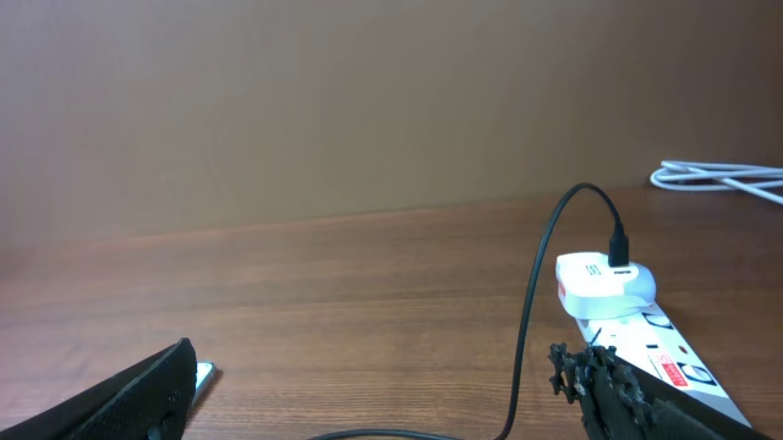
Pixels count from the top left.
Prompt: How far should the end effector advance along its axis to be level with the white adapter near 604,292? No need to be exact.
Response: 19 cm

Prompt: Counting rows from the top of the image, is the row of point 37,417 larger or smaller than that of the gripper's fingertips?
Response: Larger

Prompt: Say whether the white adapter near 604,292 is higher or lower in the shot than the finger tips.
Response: Higher

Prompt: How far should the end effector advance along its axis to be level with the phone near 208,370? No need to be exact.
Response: 19 cm

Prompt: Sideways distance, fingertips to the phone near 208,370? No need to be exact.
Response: Left 16 cm

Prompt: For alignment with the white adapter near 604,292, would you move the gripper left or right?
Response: Right

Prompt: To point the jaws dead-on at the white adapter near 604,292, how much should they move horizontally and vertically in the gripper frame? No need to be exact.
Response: Right 17 cm; down 11 cm

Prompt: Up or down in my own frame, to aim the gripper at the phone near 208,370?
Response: Down

